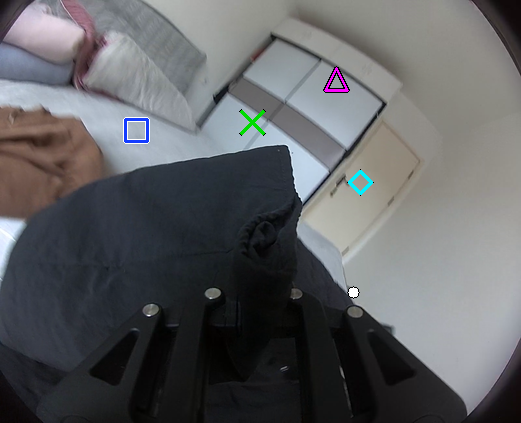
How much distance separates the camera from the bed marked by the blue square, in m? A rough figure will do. 0.7 m.
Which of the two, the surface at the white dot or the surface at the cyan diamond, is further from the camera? The surface at the cyan diamond.
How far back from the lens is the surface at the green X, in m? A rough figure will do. 2.2 m.
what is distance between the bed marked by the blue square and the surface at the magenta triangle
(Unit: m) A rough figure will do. 2.1 m.
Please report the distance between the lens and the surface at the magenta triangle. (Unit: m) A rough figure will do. 1.8 m.
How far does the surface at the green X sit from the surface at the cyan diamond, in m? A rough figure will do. 1.5 m.
